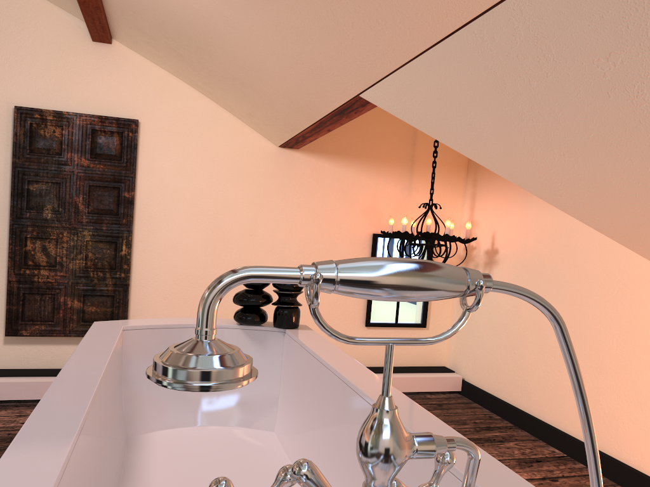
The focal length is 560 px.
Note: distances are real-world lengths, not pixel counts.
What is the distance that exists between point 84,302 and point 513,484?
292cm

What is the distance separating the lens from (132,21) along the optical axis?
9.20 feet

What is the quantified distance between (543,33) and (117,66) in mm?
2764

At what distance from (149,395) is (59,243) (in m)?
1.57

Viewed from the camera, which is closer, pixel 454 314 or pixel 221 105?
pixel 221 105

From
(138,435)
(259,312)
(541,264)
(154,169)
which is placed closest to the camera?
(138,435)

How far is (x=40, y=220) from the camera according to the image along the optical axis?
3.16 meters

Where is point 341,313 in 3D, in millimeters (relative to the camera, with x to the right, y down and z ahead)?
(113, 319, 3766)

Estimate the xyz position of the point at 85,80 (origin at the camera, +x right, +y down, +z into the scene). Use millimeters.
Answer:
(-1378, -1070, 3236)

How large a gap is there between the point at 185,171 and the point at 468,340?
2.14 meters

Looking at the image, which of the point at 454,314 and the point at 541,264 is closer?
the point at 541,264

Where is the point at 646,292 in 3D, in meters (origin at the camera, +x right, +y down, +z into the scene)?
(1.39, 0.12, 2.43)

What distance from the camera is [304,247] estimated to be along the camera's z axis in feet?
12.0

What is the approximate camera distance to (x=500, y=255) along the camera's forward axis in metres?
3.48

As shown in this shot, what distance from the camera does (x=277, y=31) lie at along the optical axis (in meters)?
2.03

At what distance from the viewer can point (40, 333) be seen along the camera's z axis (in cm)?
321

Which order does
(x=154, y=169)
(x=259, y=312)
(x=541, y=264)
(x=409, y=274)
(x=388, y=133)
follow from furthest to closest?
(x=388, y=133) → (x=154, y=169) → (x=541, y=264) → (x=259, y=312) → (x=409, y=274)

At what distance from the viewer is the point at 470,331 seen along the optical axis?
3771 millimetres

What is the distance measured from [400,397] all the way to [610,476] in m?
1.78

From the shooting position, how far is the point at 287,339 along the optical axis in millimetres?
2116

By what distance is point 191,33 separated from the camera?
254 centimetres

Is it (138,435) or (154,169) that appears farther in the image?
(154,169)

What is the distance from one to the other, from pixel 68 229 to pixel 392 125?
212 centimetres
